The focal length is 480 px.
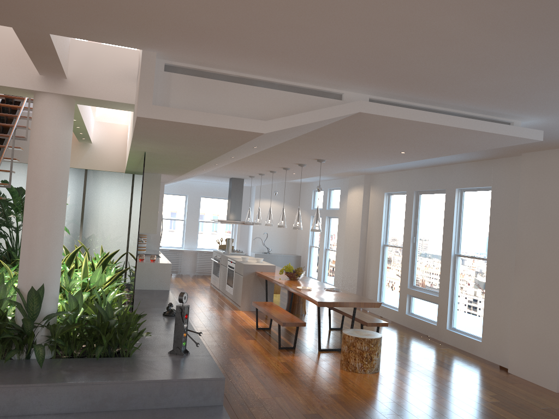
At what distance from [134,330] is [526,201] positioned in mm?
4725

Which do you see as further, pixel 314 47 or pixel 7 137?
pixel 7 137

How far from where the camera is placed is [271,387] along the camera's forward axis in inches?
188

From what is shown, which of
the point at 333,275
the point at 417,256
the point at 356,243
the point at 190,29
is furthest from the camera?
the point at 333,275

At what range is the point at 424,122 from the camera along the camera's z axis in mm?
3873

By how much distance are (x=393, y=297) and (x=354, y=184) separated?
2.61 meters

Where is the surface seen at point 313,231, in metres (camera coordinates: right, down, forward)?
(0.46, 0.29, 6.57)

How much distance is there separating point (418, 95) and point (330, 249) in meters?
7.99

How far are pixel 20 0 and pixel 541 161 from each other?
5499mm

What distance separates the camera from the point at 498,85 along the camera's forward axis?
132 inches

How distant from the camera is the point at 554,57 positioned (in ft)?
9.07

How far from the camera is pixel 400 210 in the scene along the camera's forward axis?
891 centimetres

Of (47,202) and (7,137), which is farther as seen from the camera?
(7,137)

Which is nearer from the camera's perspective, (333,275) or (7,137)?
(7,137)

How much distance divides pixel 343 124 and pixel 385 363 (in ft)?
10.6

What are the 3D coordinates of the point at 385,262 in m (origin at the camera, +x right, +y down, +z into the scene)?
(2.02, 1.00, 9.20)

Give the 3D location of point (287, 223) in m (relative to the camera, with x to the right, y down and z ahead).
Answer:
(0.24, 0.39, 13.46)

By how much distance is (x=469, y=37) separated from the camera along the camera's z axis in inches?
102

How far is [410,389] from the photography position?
5.03 metres

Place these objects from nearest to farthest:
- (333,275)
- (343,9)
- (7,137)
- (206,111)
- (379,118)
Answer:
(343,9) < (206,111) < (379,118) < (7,137) < (333,275)

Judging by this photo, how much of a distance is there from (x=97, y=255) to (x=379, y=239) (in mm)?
5098

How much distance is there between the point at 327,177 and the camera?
10905 millimetres

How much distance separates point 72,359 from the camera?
403 centimetres
